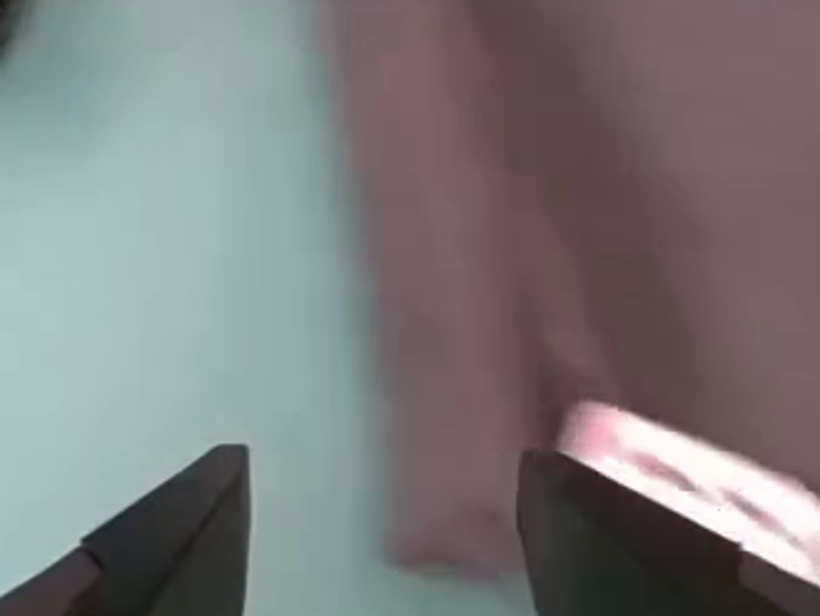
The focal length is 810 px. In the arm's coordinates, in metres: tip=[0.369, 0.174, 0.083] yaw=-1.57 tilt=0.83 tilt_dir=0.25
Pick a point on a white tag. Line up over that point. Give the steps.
White tag: pixel (706, 482)
Where the gripper would land: (443, 582)
Gap right in the picture ~ 0.062 m
Gap up in the picture ~ 0.021 m
Picture right, in the arm's axes = (cos(yaw), sin(yaw)) = (cos(-1.57), sin(-1.57)) = (0.001, -1.000)
Picture up, in the arm's axes = (-sin(yaw), cos(yaw)) = (1.000, 0.001)
Move = gap right * picture right + gap up * picture up = 0.062 * (0.001, -1.000) + 0.021 * (1.000, 0.001) = (0.021, -0.062) m
Target = tip + move = (0.369, 0.174) + (0.021, -0.062) = (0.390, 0.112) m
Distance to move = sqrt(0.021**2 + (-0.062)**2) = 0.065 m
Lined up before the move (within 0.02 m)? 0.065 >= 0.02, so no
